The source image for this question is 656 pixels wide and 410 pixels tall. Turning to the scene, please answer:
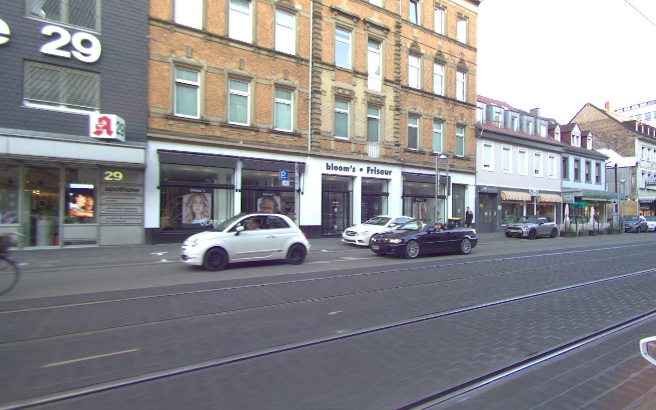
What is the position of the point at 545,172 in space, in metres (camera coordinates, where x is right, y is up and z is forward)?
(19.28, 3.03, 30.13)

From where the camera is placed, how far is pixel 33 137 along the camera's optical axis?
10.7m

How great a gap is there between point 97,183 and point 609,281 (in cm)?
1601

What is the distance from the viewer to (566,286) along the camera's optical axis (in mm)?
6321

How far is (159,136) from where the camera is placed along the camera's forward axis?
1392 cm

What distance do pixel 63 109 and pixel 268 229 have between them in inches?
375

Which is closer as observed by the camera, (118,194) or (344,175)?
(118,194)

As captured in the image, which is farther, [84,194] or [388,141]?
[388,141]

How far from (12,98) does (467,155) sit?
24.3 m

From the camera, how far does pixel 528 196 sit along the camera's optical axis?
27607 mm

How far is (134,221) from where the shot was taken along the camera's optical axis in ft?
44.5

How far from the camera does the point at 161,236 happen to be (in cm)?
1403

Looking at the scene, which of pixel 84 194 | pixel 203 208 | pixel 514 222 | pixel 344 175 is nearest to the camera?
pixel 84 194

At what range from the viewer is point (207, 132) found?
49.3 feet

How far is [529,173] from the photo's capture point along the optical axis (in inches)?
1125

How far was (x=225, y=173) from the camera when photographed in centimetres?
1745

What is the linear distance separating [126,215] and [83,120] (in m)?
3.69

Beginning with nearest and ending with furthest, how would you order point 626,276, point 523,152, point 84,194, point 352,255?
1. point 626,276
2. point 352,255
3. point 84,194
4. point 523,152

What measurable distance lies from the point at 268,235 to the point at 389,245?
4.01 meters

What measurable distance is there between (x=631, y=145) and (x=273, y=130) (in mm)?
45903

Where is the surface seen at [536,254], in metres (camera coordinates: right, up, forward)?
(6.72, -1.47, 10.95)

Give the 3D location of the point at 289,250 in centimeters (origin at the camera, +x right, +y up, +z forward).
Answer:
(-119, -122, 983)

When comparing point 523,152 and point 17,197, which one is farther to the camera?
point 523,152
